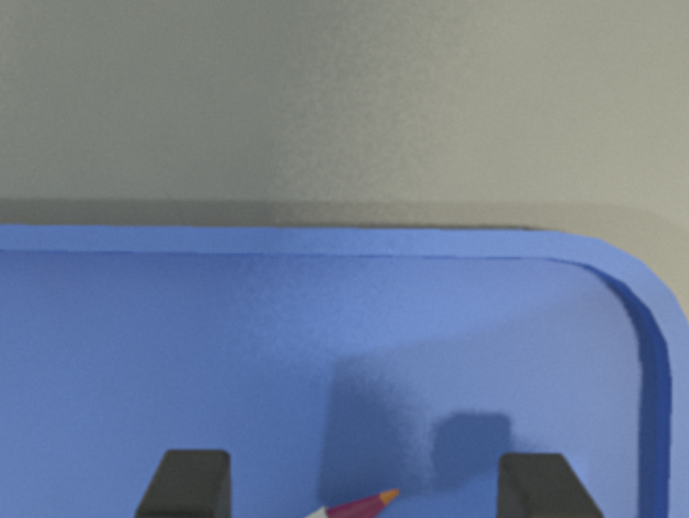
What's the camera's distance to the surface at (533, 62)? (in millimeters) 164
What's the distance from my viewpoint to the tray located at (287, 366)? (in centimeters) 16
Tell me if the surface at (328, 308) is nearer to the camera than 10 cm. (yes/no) No.
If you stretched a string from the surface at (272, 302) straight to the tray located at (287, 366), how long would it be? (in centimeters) 1
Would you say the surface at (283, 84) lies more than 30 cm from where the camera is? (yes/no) No.
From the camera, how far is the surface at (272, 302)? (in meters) 0.16
